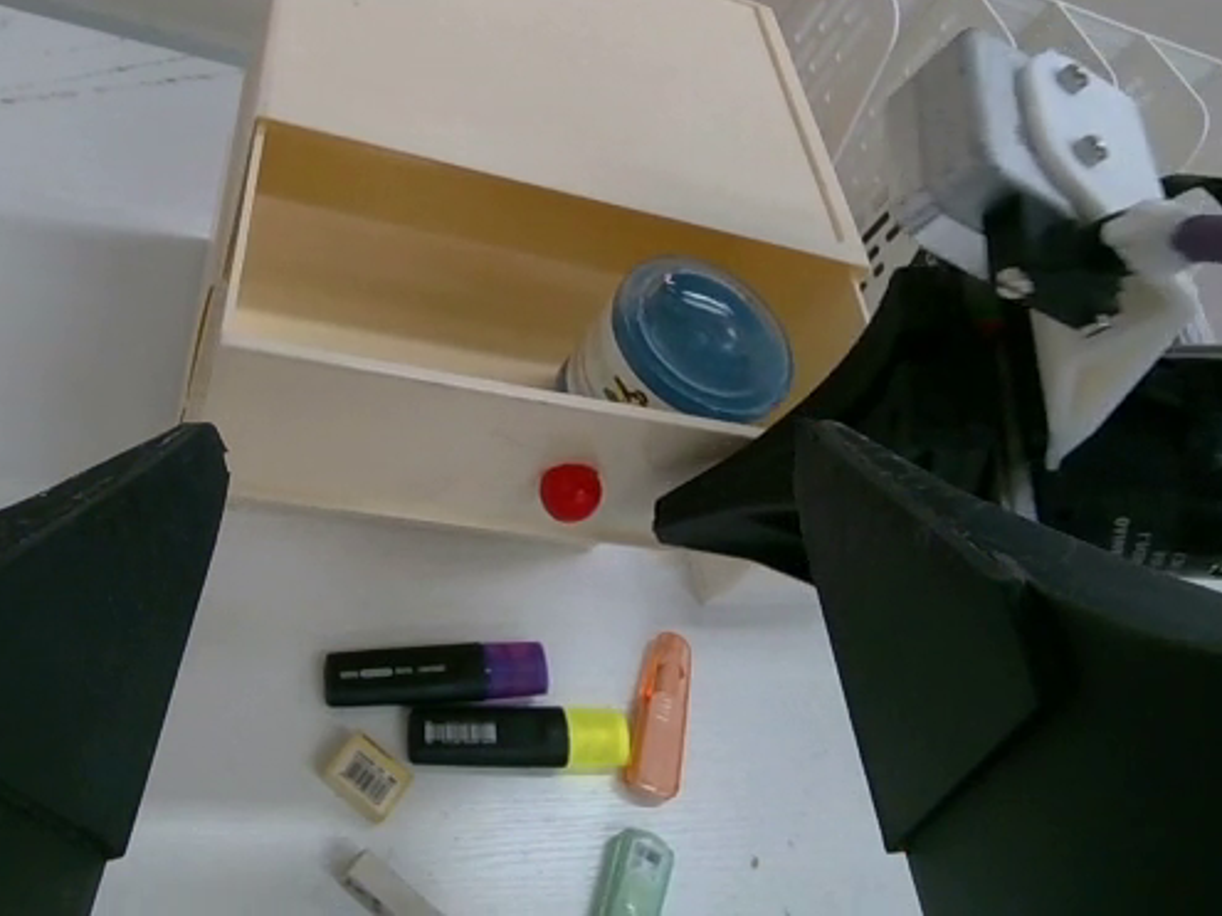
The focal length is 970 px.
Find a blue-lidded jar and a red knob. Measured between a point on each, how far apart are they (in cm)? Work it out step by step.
Blue-lidded jar: pixel (685, 341), depth ≈ 29.7 cm
Red knob: pixel (569, 490), depth ≈ 28.9 cm
Gap in the image plane ≈ 5.7 cm
Depth gap = 29.7 - 28.9 = 0.8 cm
Total distance = √(gap in the image plane² + depth gap²) = √(5.7² + 0.8²) = 5.8 cm
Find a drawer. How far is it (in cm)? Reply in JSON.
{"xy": [497, 114], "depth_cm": 32.8}
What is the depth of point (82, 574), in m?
0.106
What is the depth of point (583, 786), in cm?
44.8
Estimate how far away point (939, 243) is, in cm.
17.9
